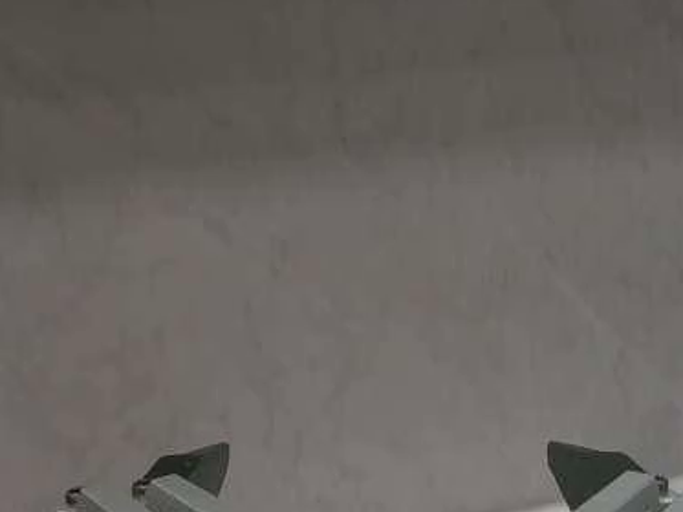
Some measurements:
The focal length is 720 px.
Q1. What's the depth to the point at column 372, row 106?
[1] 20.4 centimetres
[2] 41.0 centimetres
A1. 2

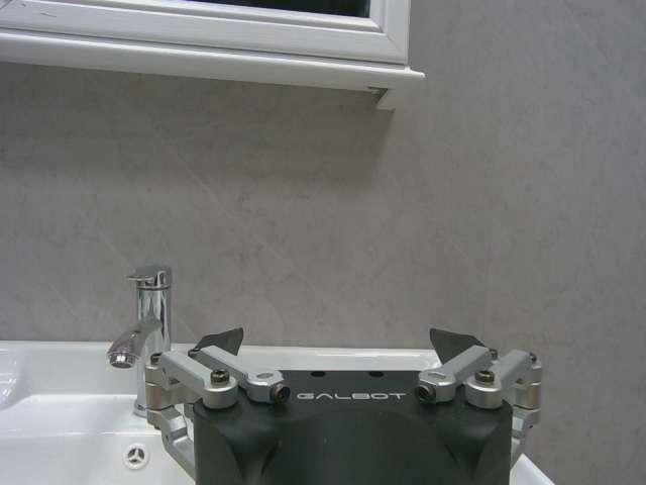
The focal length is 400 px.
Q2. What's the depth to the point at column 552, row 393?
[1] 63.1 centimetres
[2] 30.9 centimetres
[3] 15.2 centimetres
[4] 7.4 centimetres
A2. 1

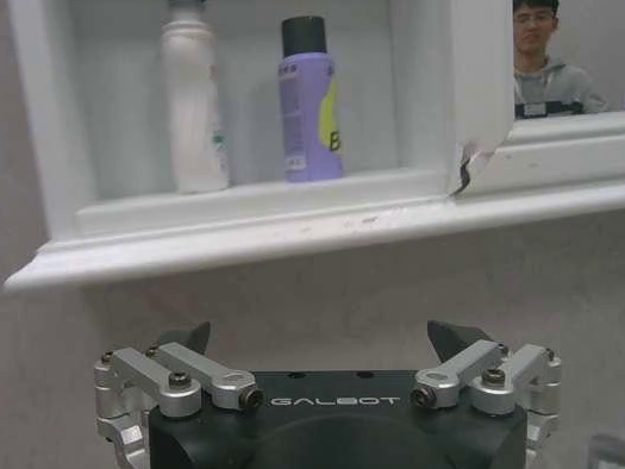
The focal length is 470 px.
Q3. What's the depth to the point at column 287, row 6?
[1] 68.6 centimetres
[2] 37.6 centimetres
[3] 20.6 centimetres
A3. 2

